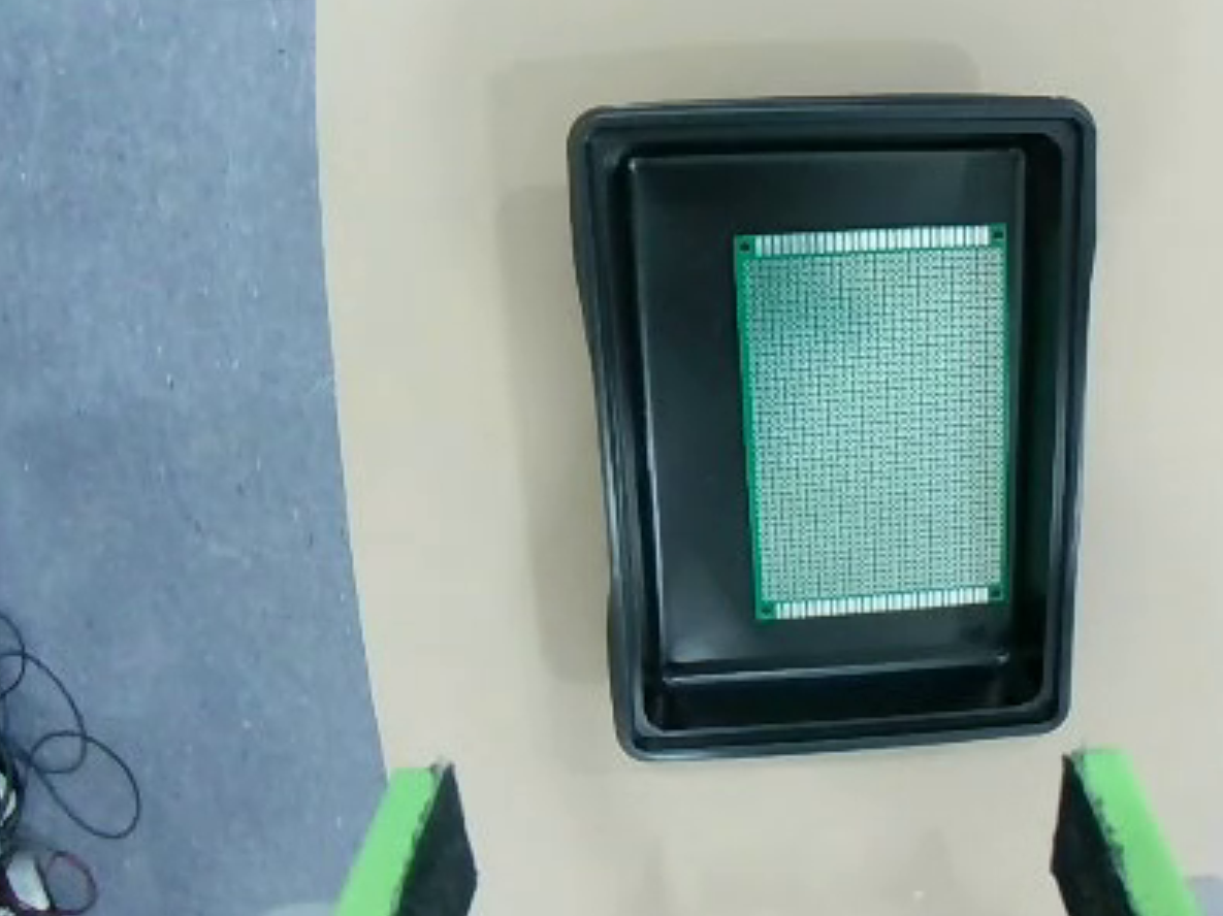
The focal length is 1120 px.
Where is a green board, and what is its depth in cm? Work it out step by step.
Location: (874, 329)
Endpoints: (869, 232), (887, 612)
Apparent size = sqrt((887 - 869)**2 + (612 - 232)**2) = 380 px
Real size ~ 11.8 cm
Distance = focal length * real size / apparent size = 1120 * 11.8 / 380 = 34.8 cm
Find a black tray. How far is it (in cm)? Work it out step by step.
Location: (670, 181)
Endpoints: (601, 433), (1078, 415)
Apparent size = sqrt((1078 - 601)**2 + (433 - 415)**2) = 477 px
Real size ~ 13.0 cm
Distance = focal length * real size / apparent size = 1120 * 13.0 / 477 = 30.5 cm
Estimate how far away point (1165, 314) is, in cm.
32.9
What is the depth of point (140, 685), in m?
1.281
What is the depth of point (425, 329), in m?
0.315
